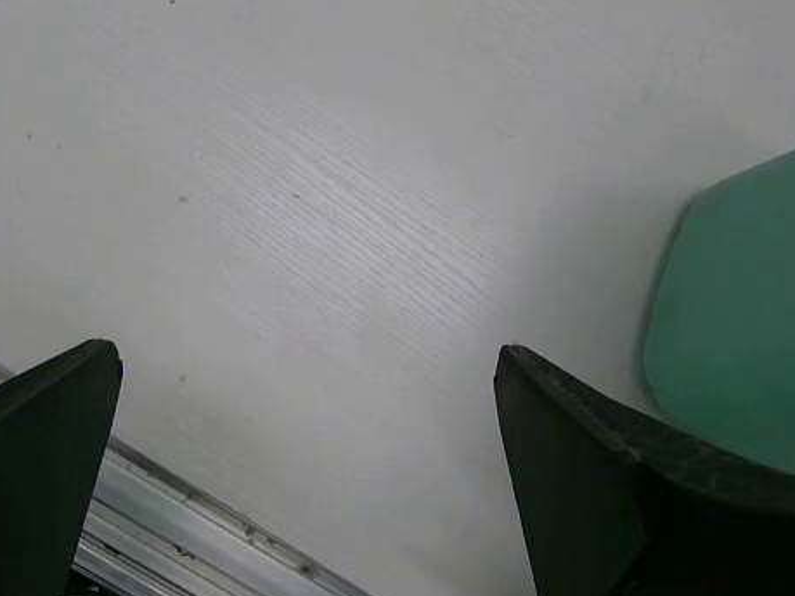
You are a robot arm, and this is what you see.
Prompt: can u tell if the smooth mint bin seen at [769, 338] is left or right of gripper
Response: Right.

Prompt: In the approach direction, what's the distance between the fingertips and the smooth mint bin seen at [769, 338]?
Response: Around 4.5 in.

